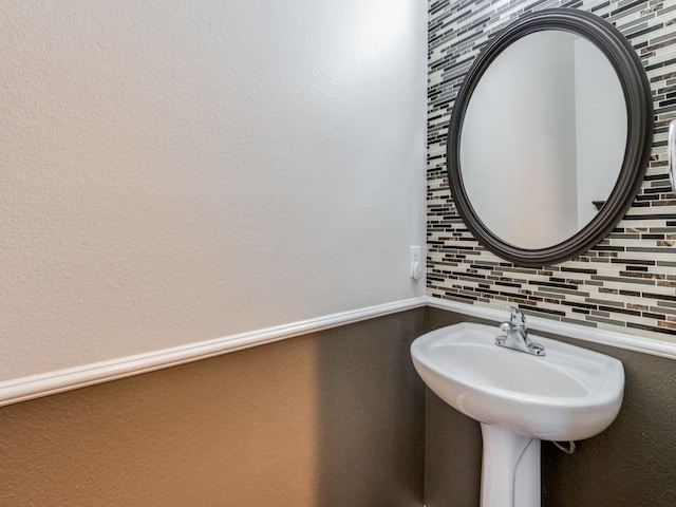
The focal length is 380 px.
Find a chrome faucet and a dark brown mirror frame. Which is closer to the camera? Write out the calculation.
Chrome faucet: at (518, 334), depth ≈ 103.3 cm
Dark brown mirror frame: at (632, 148), depth ≈ 90.0 cm
Depths: 90.0 < 103.3
Answer: dark brown mirror frame
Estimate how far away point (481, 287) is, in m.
1.190
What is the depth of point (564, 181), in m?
1.031
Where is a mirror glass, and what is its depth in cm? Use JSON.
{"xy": [544, 139], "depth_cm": 106.7}
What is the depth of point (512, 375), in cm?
102.8
